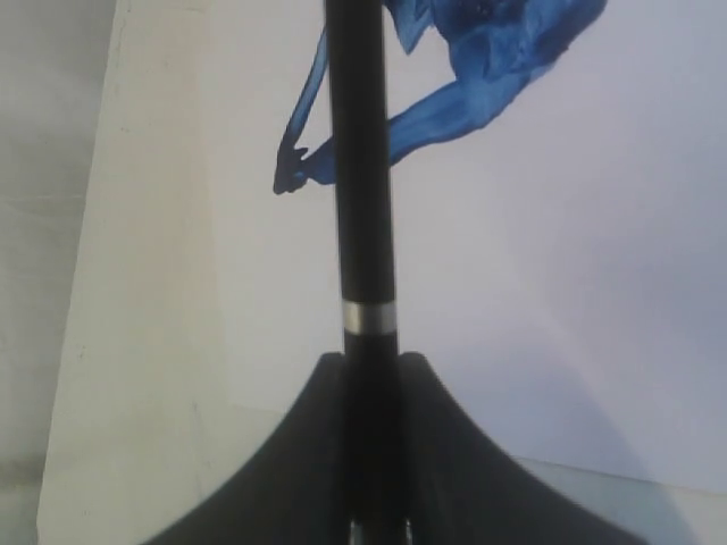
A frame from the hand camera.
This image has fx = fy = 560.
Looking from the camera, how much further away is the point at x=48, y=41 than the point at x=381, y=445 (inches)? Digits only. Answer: 16.8
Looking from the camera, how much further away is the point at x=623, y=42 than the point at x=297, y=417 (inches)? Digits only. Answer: 1.4
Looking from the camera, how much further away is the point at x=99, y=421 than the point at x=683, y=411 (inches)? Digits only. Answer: 18.9
